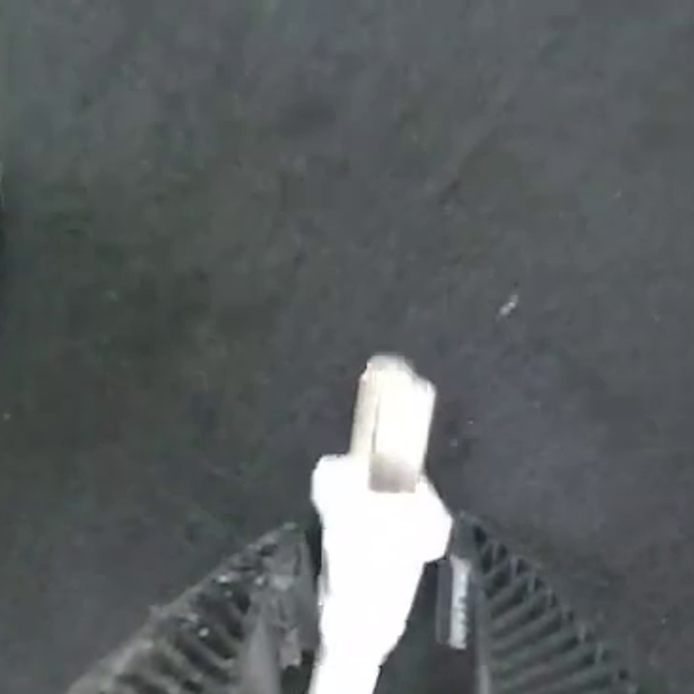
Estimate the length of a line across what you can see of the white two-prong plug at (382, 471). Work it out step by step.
Actual span ~ 4.4 cm
Endpoints: (376, 684), (386, 356)
Span in the image = sqrt((386 - 376)**2 + (684 - 356)**2) = 328 px
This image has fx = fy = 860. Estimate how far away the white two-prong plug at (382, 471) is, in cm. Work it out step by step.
Distance = focal length * actual span / span in the image = 860 * 4.4 / 328 = 11.5 cm
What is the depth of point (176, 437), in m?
0.119
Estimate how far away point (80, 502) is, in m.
0.117
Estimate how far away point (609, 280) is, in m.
0.126
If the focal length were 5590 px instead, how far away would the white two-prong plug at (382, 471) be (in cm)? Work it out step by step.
Distance = focal length * actual span / span in the image = 5590 * 4.4 / 328 = 75.0 cm
